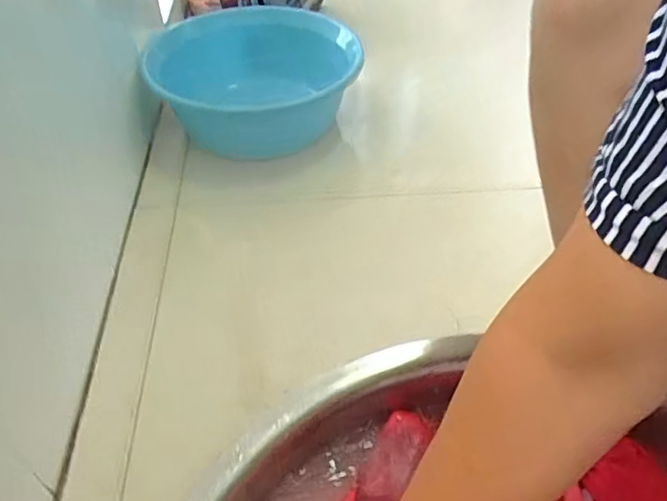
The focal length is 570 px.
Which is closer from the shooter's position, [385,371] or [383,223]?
[385,371]

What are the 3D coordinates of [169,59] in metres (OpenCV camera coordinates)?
(-0.308, -0.359, 1.084)

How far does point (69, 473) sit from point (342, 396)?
0.299 meters

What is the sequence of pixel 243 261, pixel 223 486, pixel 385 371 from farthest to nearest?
pixel 243 261 > pixel 385 371 > pixel 223 486

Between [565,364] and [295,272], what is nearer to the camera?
[565,364]

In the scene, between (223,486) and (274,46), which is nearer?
(223,486)

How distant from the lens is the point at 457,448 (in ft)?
1.101

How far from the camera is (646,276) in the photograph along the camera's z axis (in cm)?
24.6

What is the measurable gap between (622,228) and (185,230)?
666mm

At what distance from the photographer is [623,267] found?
25.4 centimetres

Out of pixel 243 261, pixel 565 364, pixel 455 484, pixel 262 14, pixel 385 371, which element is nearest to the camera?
pixel 565 364

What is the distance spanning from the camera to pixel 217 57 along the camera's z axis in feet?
3.600

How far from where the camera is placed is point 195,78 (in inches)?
43.43

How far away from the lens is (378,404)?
19.55 inches

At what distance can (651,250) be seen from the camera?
0.790ft

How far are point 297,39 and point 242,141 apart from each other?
271 mm

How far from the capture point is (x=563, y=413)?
0.294m

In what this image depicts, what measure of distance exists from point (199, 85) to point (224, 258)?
17.80 inches

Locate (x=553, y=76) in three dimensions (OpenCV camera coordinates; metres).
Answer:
(0.142, -0.113, 0.373)

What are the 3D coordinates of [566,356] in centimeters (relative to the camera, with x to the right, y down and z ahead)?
(11.6, 5.3, 28.6)

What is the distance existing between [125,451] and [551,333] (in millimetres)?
480

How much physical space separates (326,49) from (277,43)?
0.094 meters

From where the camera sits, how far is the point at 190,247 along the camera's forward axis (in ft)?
2.724
